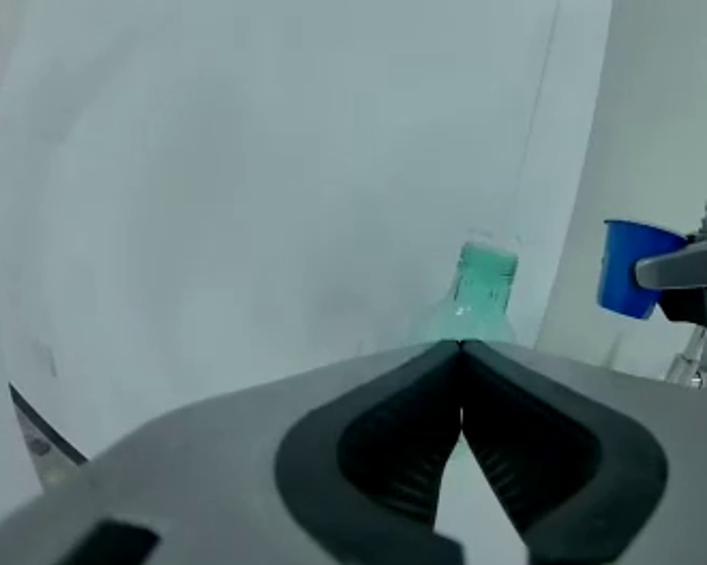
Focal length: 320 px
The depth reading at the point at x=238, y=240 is 53.7 cm.
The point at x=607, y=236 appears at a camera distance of 21.2 cm.
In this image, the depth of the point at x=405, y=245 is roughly 46.9 cm.
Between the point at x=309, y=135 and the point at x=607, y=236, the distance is 42.1 cm.
